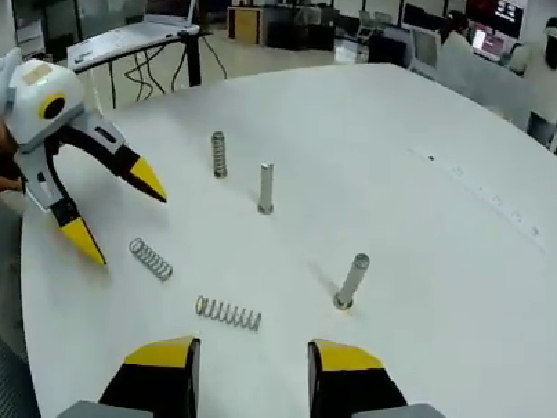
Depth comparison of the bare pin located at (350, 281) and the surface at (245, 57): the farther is the surface at (245, 57).
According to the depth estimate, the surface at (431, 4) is four hundred seven centimetres from the camera.
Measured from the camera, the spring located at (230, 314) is twenty-one centimetres away.
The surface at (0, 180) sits twenty-one centimetres from the camera.
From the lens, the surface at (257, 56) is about three hundred ninety centimetres away.
